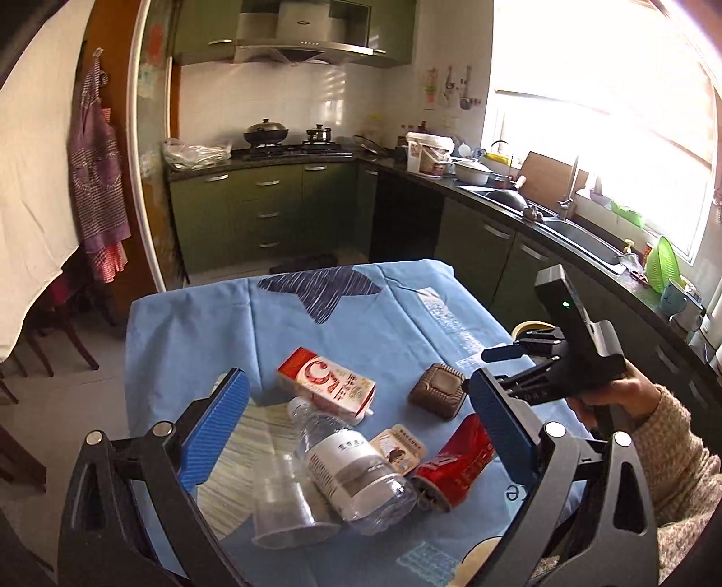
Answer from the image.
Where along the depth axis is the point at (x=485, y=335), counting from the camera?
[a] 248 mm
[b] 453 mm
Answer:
b
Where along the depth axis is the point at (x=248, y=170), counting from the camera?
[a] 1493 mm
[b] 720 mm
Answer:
a
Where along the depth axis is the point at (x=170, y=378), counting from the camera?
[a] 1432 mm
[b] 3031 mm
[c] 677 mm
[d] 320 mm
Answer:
d
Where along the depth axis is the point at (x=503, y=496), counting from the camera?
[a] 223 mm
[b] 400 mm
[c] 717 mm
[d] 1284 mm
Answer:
a
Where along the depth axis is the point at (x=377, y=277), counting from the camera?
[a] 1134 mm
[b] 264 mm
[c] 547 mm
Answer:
c
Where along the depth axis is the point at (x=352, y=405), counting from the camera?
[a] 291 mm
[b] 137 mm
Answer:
a
